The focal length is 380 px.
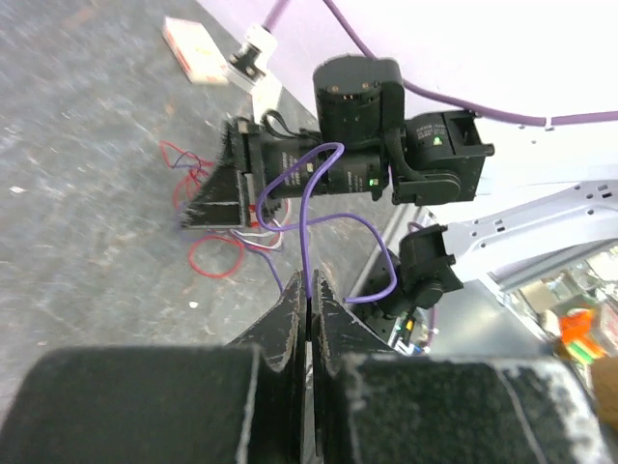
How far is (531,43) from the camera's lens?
579 mm

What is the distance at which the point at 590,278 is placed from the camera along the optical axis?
0.82 meters

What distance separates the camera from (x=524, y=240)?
0.42 meters

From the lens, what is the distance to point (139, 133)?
481 millimetres

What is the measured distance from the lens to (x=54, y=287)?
0.34m

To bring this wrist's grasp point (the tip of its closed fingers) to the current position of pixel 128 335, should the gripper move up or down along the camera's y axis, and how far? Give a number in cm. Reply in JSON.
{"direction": "down", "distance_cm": 7.8}

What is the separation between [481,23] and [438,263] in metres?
0.41

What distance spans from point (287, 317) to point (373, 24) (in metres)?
0.68

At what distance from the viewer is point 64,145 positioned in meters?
0.41

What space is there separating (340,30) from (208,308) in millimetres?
542

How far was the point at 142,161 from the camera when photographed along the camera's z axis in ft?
1.52

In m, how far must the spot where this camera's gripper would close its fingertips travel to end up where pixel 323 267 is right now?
0.40

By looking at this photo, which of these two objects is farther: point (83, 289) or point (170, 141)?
point (170, 141)

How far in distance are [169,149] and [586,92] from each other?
63.1 centimetres

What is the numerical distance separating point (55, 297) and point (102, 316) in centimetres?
4.3

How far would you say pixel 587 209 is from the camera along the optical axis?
1.273ft

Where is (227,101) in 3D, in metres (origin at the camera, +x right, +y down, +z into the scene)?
(-0.142, -0.213, 0.613)

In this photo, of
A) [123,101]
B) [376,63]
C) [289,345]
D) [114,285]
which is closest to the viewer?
[289,345]

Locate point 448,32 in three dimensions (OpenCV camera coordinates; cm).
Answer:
(21.8, -32.8, 61.4)

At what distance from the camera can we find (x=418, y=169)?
32.7cm

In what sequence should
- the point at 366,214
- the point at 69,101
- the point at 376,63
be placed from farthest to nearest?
the point at 366,214 > the point at 69,101 > the point at 376,63

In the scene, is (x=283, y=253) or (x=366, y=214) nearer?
(x=283, y=253)

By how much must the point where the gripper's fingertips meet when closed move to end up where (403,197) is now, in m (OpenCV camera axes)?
(0.082, -0.051, 0.192)

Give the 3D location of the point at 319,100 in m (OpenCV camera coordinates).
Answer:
(0.003, -0.103, 0.294)

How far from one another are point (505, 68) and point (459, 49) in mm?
80

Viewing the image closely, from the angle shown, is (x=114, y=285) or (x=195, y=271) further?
(x=195, y=271)

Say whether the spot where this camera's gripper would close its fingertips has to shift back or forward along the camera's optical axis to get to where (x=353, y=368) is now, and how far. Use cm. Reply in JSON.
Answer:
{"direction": "back", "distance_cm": 11.6}
